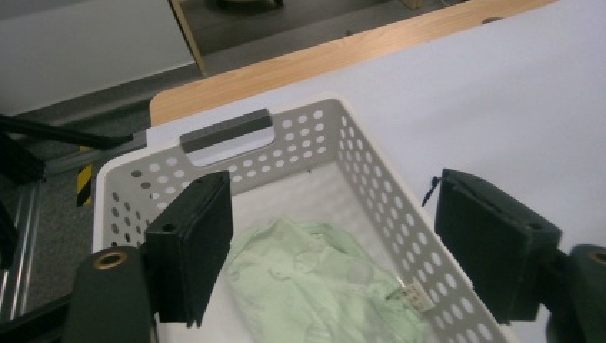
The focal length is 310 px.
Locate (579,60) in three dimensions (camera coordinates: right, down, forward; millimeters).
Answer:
(351, -141, 392)

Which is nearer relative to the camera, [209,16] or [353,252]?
[353,252]

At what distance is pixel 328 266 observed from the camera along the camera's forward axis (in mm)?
248

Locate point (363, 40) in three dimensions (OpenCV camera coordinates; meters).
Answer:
(0.095, -0.207, 0.490)

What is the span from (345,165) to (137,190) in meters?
0.188

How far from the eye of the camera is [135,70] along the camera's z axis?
4.281 feet

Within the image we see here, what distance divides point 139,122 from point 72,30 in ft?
1.249

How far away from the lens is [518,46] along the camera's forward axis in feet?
1.375

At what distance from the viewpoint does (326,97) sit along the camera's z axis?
26.9 centimetres

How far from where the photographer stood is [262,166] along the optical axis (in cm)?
30.1

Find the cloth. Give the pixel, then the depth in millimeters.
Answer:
(322, 285), 240 millimeters

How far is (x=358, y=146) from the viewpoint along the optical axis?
25.9 centimetres

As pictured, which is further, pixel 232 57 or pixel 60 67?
pixel 232 57

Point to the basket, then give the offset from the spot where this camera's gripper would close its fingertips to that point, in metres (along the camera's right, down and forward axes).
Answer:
[229, 132], offset (-0.072, -0.041, 0.147)

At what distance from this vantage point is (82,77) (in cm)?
123.7

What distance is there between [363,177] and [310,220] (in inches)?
2.34

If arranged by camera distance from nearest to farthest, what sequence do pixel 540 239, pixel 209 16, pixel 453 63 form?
1. pixel 540 239
2. pixel 453 63
3. pixel 209 16

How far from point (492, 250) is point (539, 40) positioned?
0.485 metres

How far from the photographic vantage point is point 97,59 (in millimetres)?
1212
